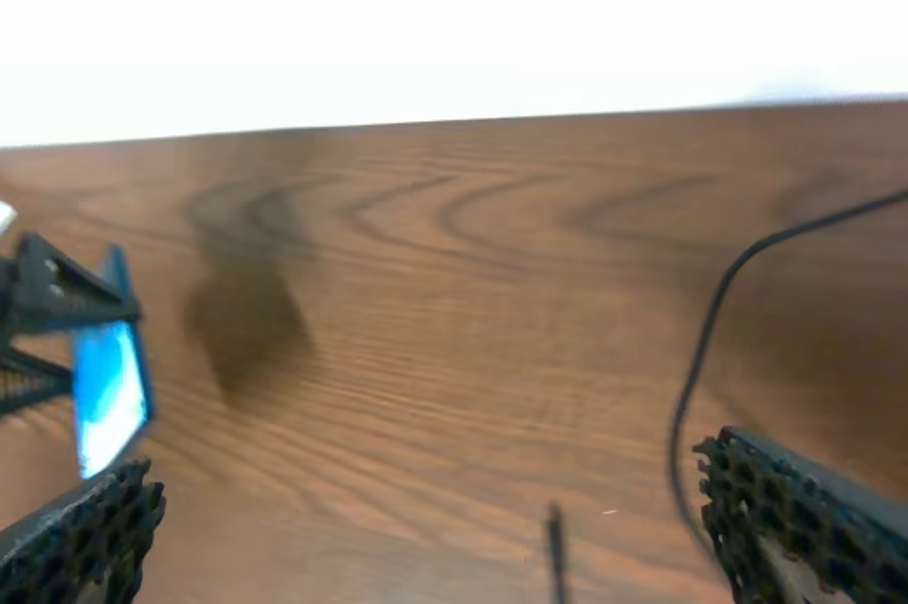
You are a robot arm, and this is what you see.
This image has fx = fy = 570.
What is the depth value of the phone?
The range from the camera to the phone is 35.3cm.
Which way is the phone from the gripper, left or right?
In this image, the phone sits on the gripper's left.
